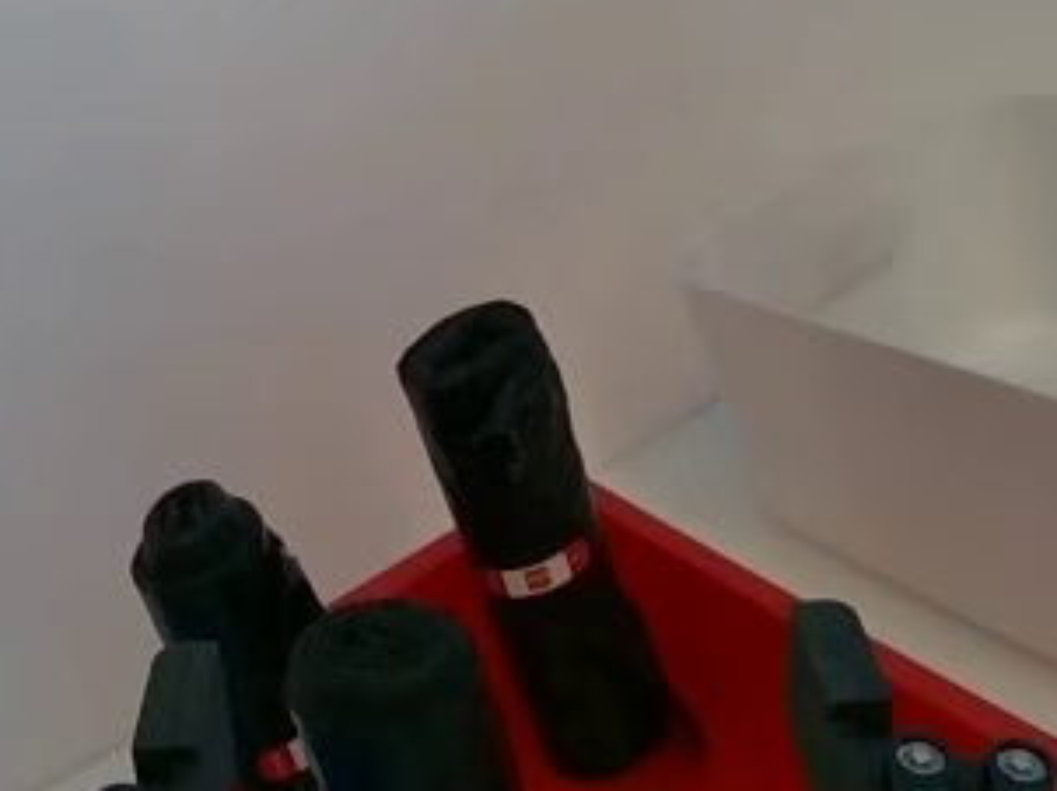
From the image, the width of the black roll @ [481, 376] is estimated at 3.8 cm.
